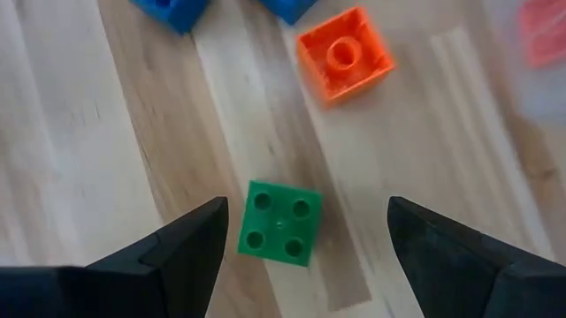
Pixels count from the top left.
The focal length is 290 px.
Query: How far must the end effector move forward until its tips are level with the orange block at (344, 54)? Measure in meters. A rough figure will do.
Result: 0.04 m
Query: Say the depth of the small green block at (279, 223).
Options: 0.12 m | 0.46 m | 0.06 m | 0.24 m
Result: 0.12 m
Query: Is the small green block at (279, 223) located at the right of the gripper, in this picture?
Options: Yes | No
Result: No
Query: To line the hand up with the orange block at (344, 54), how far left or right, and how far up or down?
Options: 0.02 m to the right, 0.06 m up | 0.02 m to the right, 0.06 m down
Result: 0.02 m to the right, 0.06 m up
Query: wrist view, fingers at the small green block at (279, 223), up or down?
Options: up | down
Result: down
